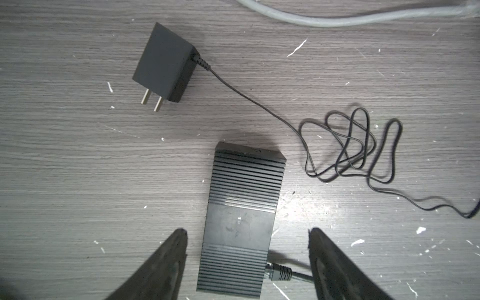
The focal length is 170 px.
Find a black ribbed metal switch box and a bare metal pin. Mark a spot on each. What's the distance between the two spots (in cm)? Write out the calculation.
Black ribbed metal switch box: pixel (247, 173), depth ~ 15.3 cm
Bare metal pin: pixel (149, 92), depth ~ 15.2 cm
Gap in the image plane ~ 11.3 cm
Depth gap = 15.3 - 15.2 = 0.1 cm
Distance = sqrt(gap in the image plane**2 + depth gap**2) = sqrt(11.3**2 + 0.1**2) = 11.3 cm
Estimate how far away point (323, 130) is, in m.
0.18
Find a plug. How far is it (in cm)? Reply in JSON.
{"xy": [165, 67], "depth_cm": 14.0}
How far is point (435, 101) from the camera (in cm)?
17.7
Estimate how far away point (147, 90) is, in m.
0.15
